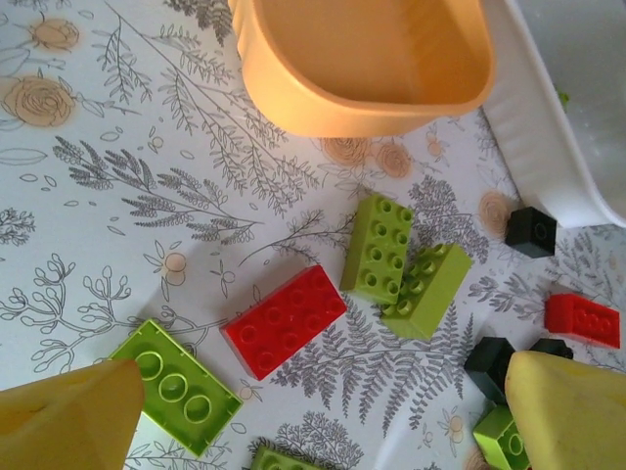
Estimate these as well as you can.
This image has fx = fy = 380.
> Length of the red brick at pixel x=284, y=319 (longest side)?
6.3 cm
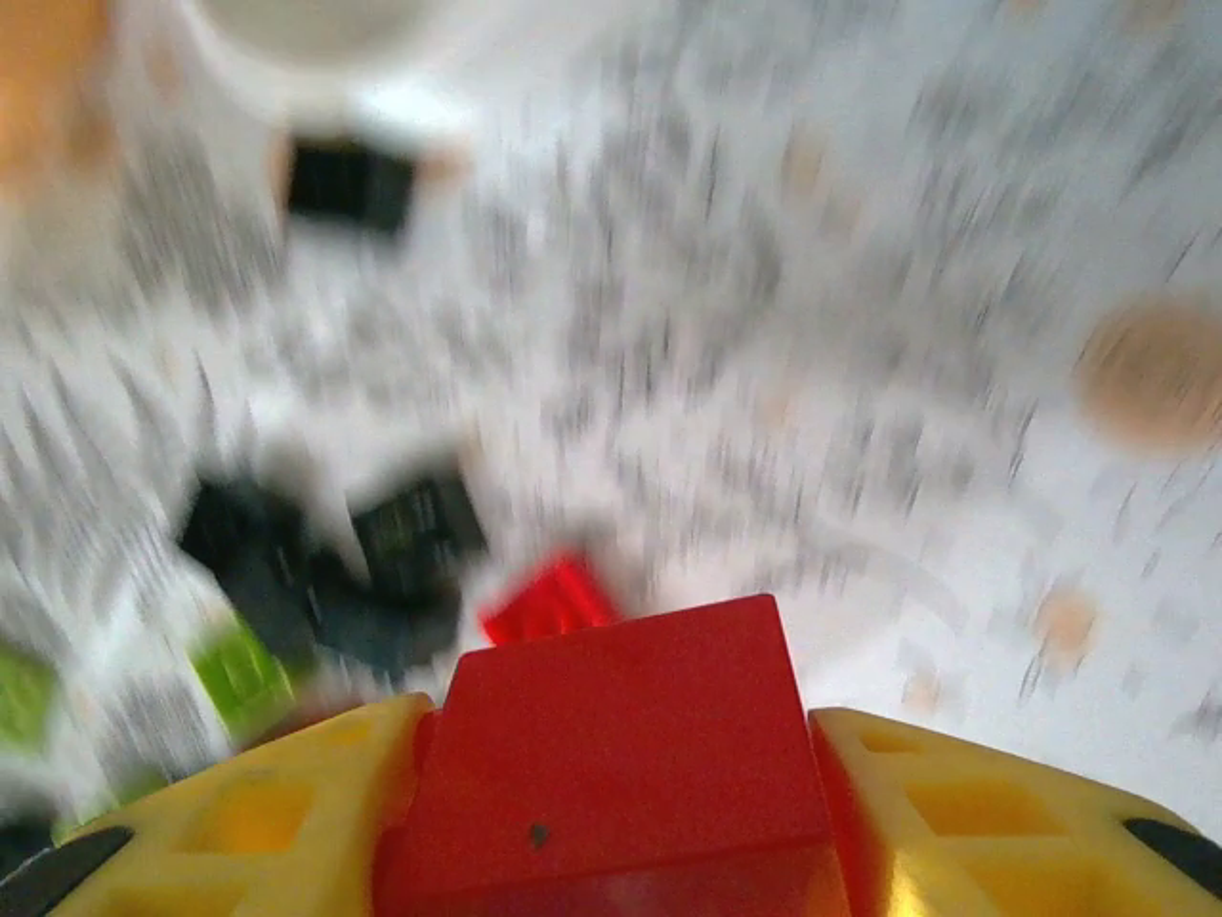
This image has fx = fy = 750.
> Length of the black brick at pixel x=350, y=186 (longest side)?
3.6 cm
